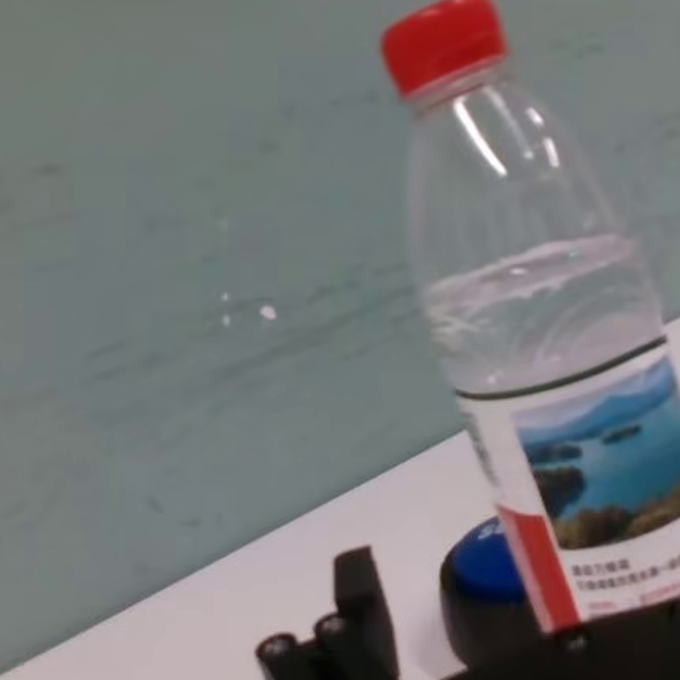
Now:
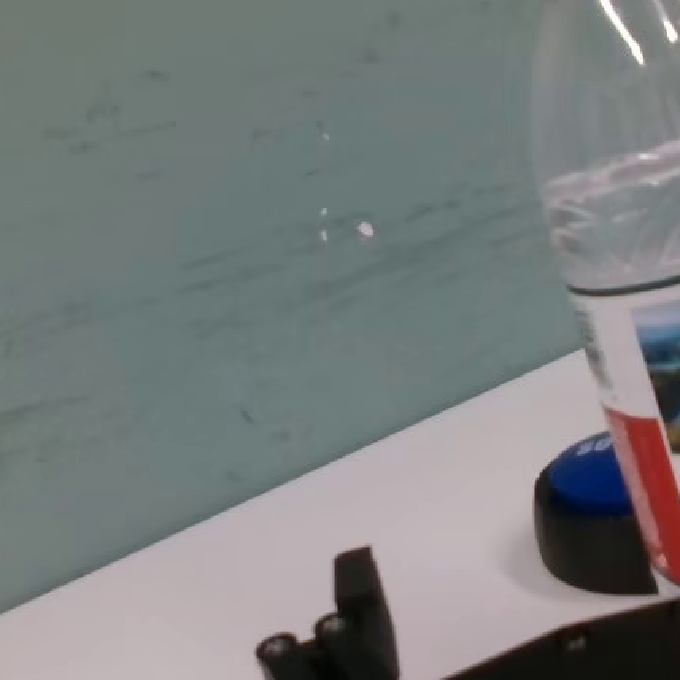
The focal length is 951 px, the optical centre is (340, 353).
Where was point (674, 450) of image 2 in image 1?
[561, 545]
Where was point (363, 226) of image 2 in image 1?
[265, 309]
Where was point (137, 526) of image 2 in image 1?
[39, 629]
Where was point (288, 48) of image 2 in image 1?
[181, 140]
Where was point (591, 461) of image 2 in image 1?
[491, 545]
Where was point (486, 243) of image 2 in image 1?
[386, 321]
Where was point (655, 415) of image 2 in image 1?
[541, 512]
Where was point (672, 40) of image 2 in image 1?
[530, 158]
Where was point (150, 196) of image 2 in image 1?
[44, 289]
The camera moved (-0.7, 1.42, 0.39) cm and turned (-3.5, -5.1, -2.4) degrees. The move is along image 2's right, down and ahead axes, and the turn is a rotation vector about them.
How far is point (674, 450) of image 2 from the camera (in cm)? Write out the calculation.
Same point in image 1: (561, 545)
Lens distortion: small
Corrected for the turn = (561, 545) rotated by (3.5, 5.1, 2.4) degrees = (642, 500)
Parallax in y = 500 - 450 = 50 px
Pixels from centre = 500 - 353 = 147 px
Depth = (focal length * move down - pixels from centre * move ahead) / parallax = (951 * 1.42 - 147 * 0.39) / 50 = (1350.42 - 57.33) / 50 = 1293.09 / 50 = 25.9 cm
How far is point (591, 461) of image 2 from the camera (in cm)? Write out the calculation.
Same point in image 1: (491, 545)
Lens distortion: small
Corrected for the turn = (491, 545) rotated by (3.5, 5.1, 2.4) degrees = (570, 496)
Parallax in y = 496 - 461 = 35 px
Pixels from centre = 496 - 353 = 143 px
Depth = (focal length * move down - pixels from centre * move ahead) / parallax = (951 * 1.42 - 143 * 0.39) / 35 = (1350.42 - 55.77) / 35 = 1294.65 / 35 = 37.0 cm
